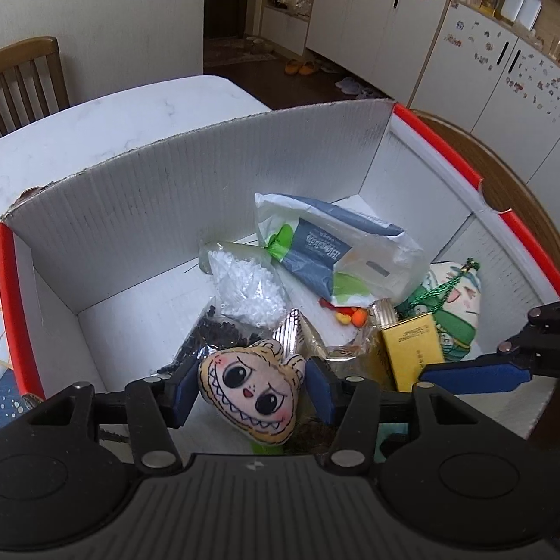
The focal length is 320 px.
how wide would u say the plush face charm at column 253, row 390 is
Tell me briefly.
Somewhere near 4.3 cm.
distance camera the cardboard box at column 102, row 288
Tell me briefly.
I'd say 21.0 cm.
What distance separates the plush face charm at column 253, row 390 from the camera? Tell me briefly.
Around 12.7 cm.
